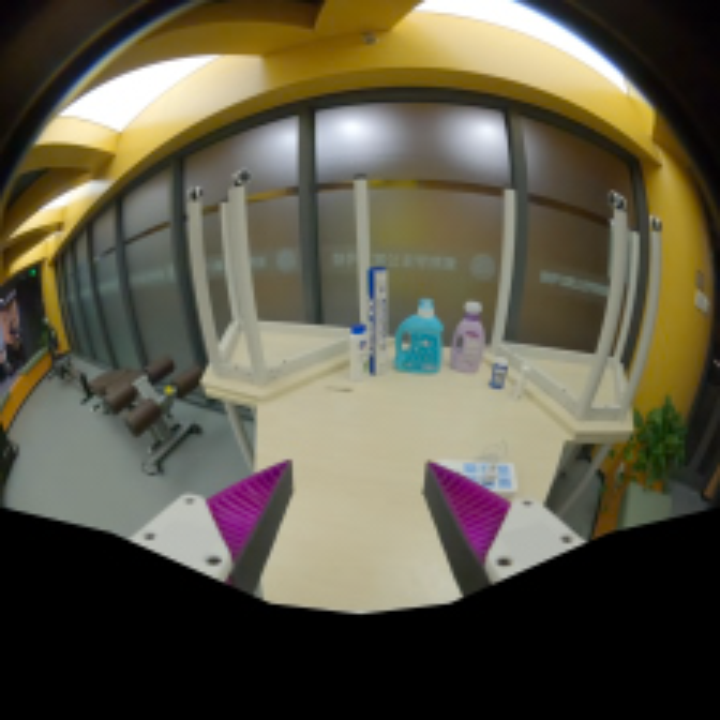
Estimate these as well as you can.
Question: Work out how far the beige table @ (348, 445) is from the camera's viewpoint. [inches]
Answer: I'd say 28.7 inches.

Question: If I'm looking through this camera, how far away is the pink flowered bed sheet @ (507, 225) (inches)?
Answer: This photo doesn't show any pink flowered bed sheet.

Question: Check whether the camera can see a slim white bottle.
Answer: Yes.

